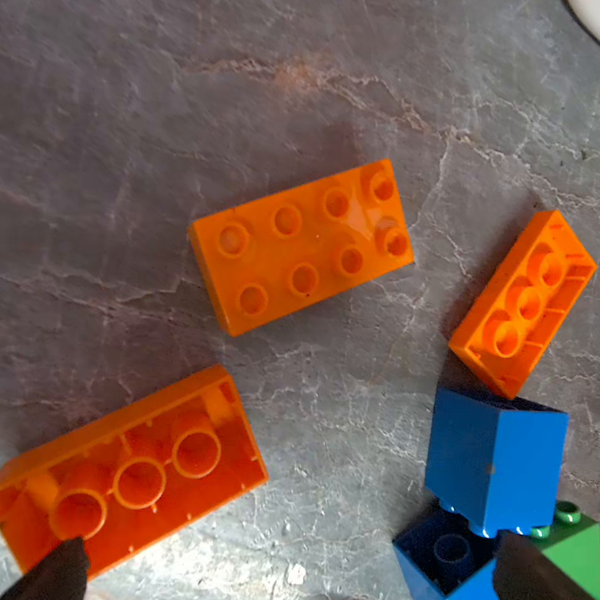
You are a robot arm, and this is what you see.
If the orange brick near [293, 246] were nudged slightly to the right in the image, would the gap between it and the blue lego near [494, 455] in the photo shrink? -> Yes
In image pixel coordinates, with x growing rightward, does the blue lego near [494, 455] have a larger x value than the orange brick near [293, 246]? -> Yes
